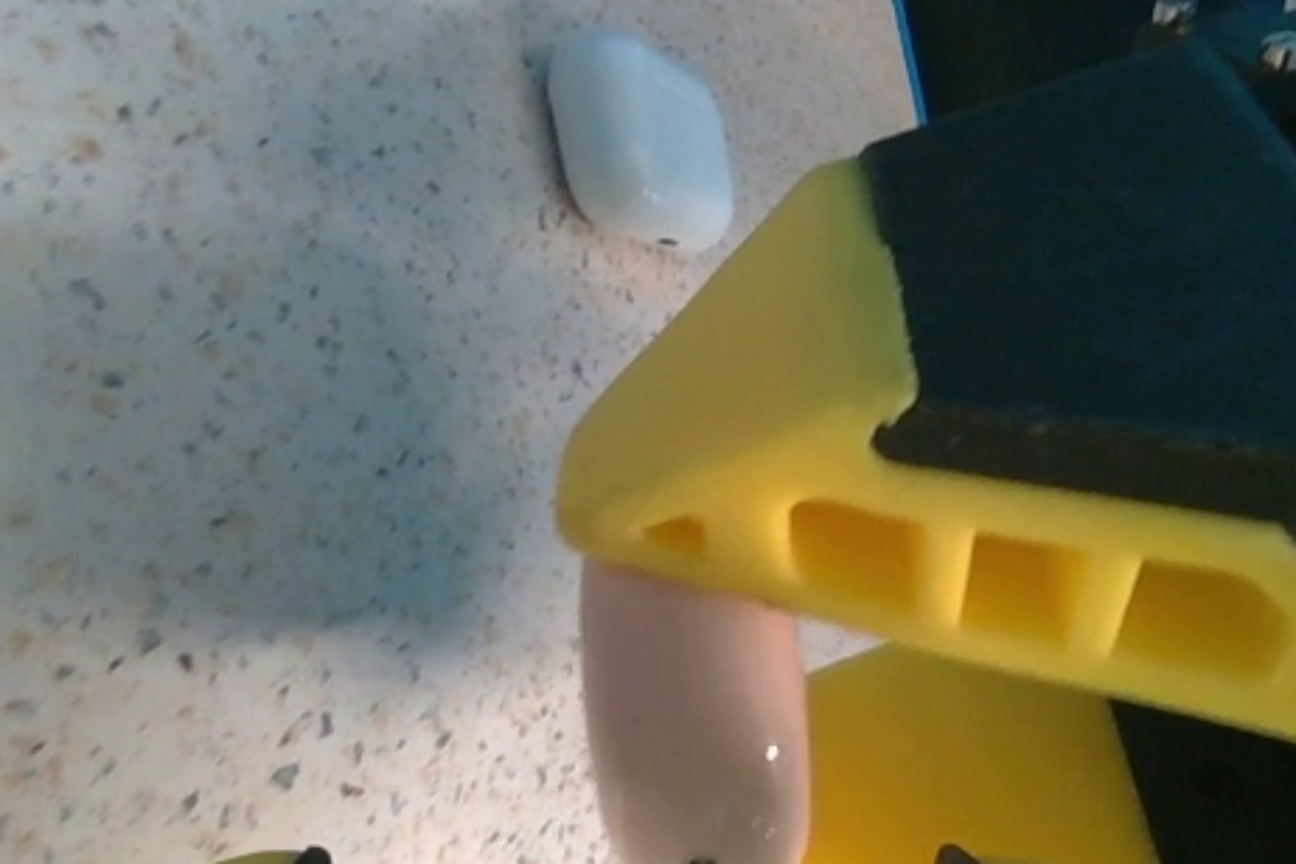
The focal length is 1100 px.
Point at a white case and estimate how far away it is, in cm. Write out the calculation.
Pixel: (640, 136)
Endpoints: (620, 33), (660, 242)
Apparent size = √((660 - 620)² + (242 - 33)²) = 213 px
True size ≈ 4.4 cm
Depth = focal length · true size / apparent size = 1100 · 4.4 / 213 = 22.7 cm
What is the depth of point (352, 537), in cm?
16.2
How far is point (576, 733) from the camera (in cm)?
20.2
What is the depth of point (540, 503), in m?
0.21
